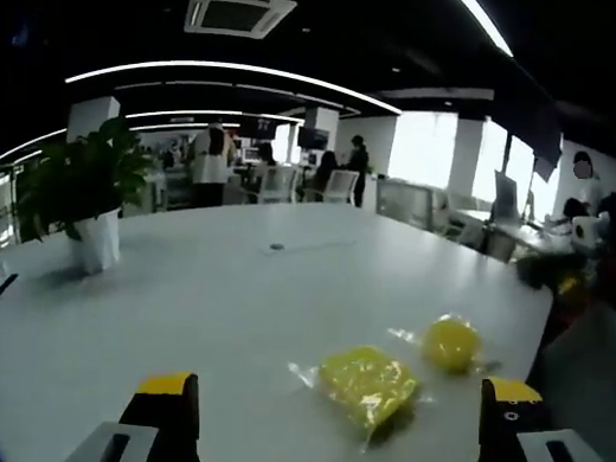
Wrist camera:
Please compute the straight-line distance between the surface at (315, 124) and the surface at (416, 263). Measure in m. Answer in JSON. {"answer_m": 6.28}
Estimate the distance between the camera and the surface at (218, 180). Measure in m. Answer in JSON. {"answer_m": 2.59}
Looking at this photo, what's the depth of the surface at (315, 124)? Measure in m. Answer in JSON. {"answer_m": 6.20}
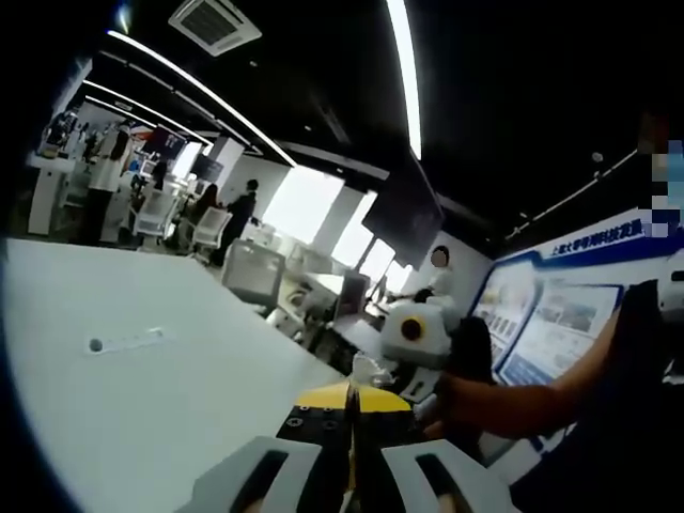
Please compute the straight-line distance between the surface at (422, 382) and the surface at (526, 376). Measure in m. Answer in JSON. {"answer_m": 1.89}
Estimate the distance between the camera and the surface at (486, 275). Measure in m. Answer in JSON. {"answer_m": 4.00}
Looking at this photo, what's the depth of the surface at (168, 310)? Measure in m. Answer in JSON. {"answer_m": 0.53}
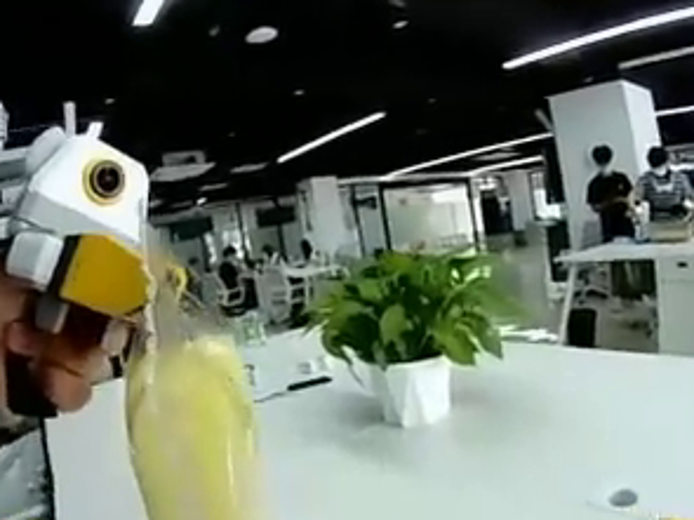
Please compute the straight-line distance between the surface at (356, 85) and the surface at (38, 267). Measure in m. Answer in JSON. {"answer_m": 5.11}
Estimate the distance between the camera and the surface at (38, 267). Measure in m. Answer in JSON. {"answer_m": 0.18}
Looking at this photo, what's the depth of the surface at (356, 85)? Measure in m. Answer in JSON. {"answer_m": 4.95}
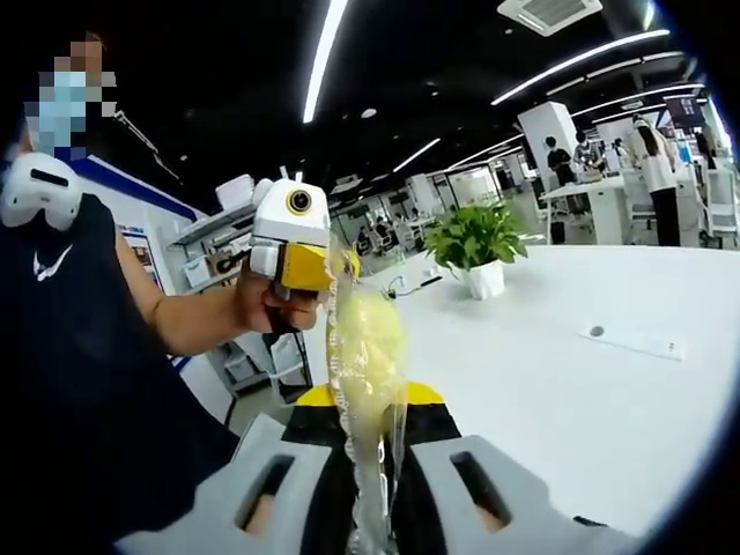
Please compute the straight-line distance between the surface at (281, 390) and the surface at (481, 141). Measure in m. Answer in JSON. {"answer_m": 6.34}
Estimate the distance between the camera and the surface at (515, 175). Measure in m. Answer in JSON. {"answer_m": 4.87}
Looking at this photo, what's the depth of the surface at (281, 390)? Measure in m. Answer in JSON. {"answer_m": 1.29}
